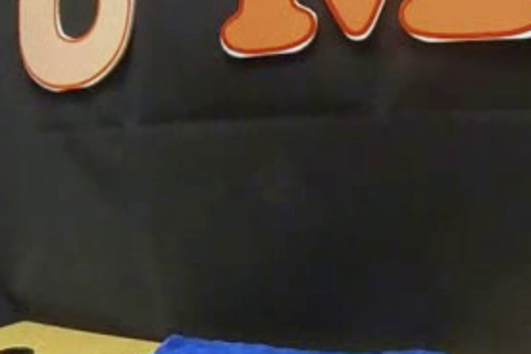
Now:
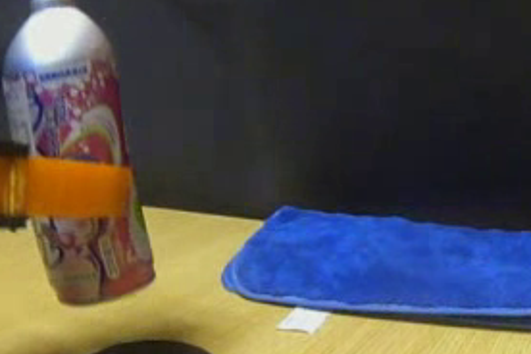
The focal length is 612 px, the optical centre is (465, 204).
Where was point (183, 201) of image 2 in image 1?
[95, 324]
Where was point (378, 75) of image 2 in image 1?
[236, 226]
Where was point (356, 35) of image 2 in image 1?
[217, 193]
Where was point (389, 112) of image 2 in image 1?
[247, 256]
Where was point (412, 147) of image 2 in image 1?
[268, 284]
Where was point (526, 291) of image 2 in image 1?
out of view
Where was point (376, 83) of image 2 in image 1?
[235, 233]
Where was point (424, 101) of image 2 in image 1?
[273, 247]
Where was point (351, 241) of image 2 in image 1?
out of view
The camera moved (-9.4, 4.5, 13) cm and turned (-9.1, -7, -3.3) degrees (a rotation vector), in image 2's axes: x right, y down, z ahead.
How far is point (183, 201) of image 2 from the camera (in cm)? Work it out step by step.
Same point in image 1: (95, 324)
Lens distortion: too large to triangulate
Estimated depth ≈ 69.5 cm
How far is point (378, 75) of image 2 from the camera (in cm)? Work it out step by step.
Same point in image 1: (236, 226)
Lens distortion: too large to triangulate
Estimated depth ≈ 55.2 cm
